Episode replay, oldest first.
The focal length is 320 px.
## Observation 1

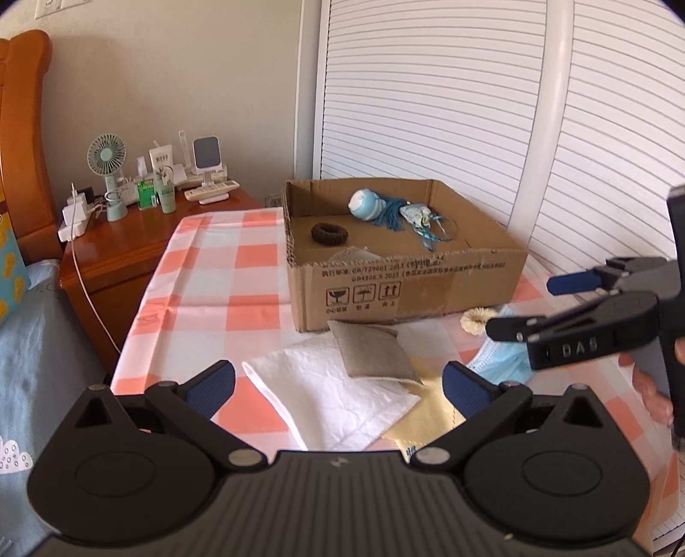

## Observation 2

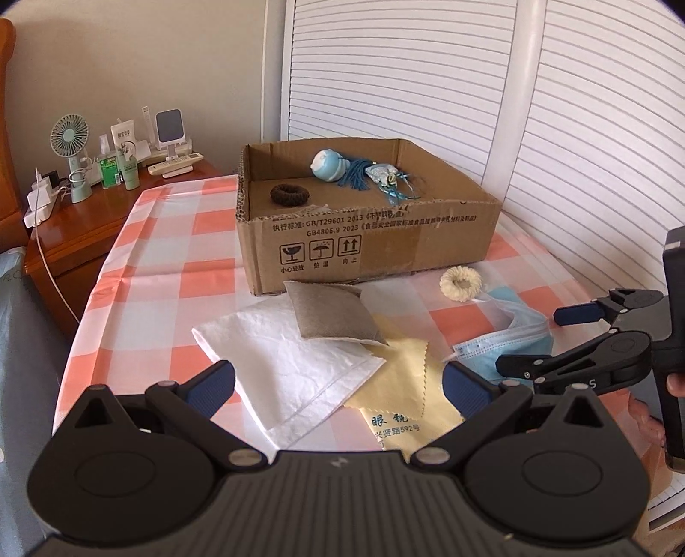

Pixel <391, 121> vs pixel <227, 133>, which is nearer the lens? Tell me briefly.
Pretty sure it's pixel <391, 121>.
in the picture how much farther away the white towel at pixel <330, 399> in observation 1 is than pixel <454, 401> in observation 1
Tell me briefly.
The white towel at pixel <330, 399> in observation 1 is 0.108 meters farther back.
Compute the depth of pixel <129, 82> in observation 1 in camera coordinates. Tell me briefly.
0.586 meters.
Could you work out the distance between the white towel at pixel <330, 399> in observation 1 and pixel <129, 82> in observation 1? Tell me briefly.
About 0.911 meters.
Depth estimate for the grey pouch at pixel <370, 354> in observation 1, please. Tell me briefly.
That's 0.235 meters.
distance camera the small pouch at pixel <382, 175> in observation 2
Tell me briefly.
0.418 meters, roughly.
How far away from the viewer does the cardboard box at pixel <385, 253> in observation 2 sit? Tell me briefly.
I'd say 0.273 meters.
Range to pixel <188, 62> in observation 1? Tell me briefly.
Maybe 0.655 meters.
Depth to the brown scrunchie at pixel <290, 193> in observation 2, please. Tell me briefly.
Somewhere near 0.361 meters.
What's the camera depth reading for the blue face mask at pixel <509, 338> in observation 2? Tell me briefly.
About 0.215 meters.
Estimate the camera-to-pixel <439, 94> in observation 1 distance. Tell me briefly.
I'd say 0.568 meters.
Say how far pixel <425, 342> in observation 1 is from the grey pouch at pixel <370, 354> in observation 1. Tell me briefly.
I'd say 0.079 meters.
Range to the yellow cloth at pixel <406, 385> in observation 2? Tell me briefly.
The camera is 0.203 meters from the yellow cloth at pixel <406, 385> in observation 2.
